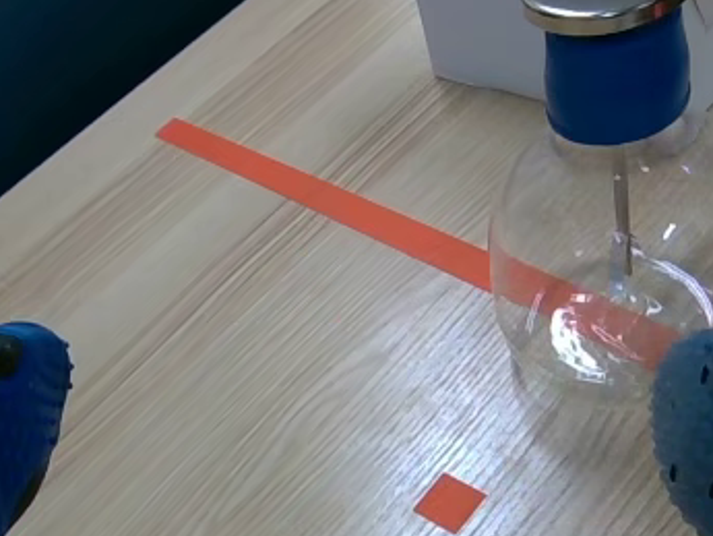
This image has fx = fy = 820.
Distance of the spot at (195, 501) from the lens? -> Roughly 0.332 meters
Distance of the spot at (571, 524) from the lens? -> Roughly 0.287 meters
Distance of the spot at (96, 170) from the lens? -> Roughly 0.535 meters
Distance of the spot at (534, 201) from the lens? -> Roughly 0.277 meters
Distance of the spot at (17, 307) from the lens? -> Roughly 0.456 meters
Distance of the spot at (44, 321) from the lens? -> Roughly 0.441 meters
